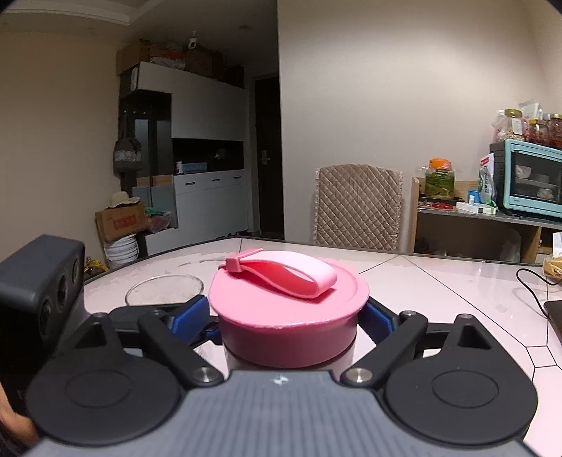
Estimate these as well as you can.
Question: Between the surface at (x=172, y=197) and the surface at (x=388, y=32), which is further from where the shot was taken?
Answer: The surface at (x=172, y=197), by depth.

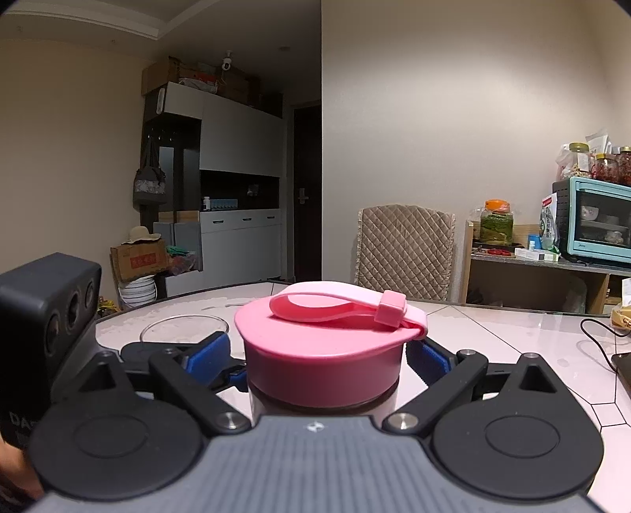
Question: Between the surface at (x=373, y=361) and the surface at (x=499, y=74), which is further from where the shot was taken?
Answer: The surface at (x=499, y=74), by depth.

